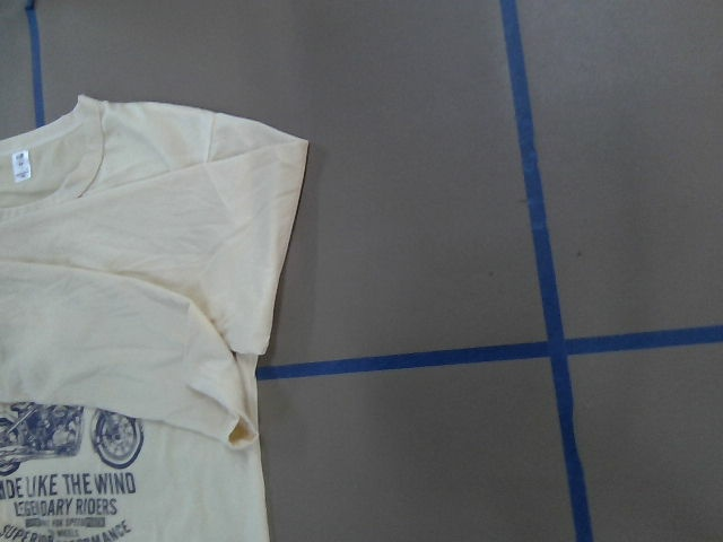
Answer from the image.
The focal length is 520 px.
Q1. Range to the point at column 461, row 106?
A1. Approximately 35.2 cm.

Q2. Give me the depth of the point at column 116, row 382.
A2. Approximately 42.0 cm.

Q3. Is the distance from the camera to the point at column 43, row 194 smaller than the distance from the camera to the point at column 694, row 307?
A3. No.

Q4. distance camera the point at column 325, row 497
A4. Approximately 36.7 cm.

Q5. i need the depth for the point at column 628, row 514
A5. Approximately 31.1 cm.

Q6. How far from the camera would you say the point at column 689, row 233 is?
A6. Approximately 30.9 cm.

